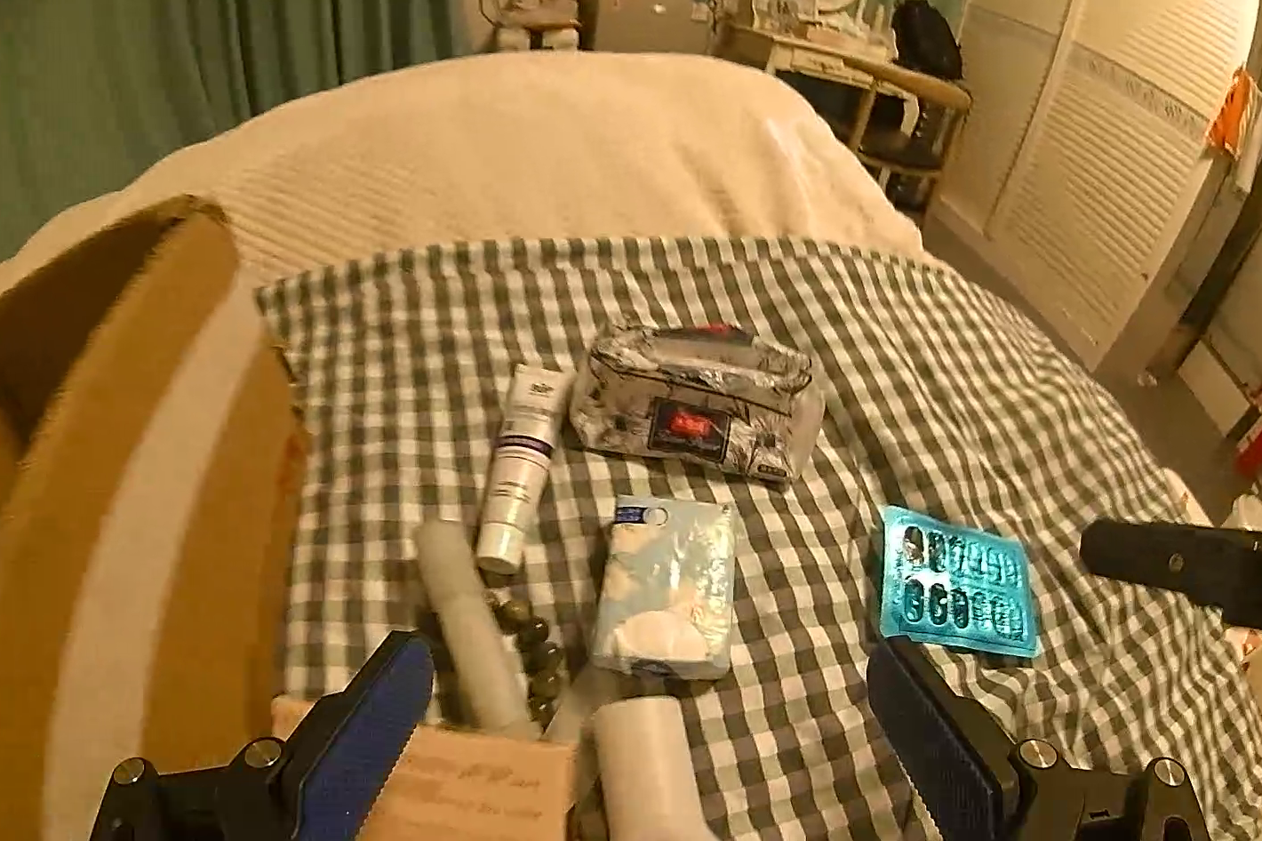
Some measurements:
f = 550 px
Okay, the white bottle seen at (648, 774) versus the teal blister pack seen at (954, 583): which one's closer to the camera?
The white bottle.
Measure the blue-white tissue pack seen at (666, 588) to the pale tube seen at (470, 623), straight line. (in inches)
3.0 in.
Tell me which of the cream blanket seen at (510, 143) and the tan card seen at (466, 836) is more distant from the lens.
The cream blanket.
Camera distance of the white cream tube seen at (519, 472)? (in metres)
0.244 m.
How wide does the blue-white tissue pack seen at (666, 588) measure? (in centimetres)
5.1 cm.
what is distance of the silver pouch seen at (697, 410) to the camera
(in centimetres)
26.1 cm.
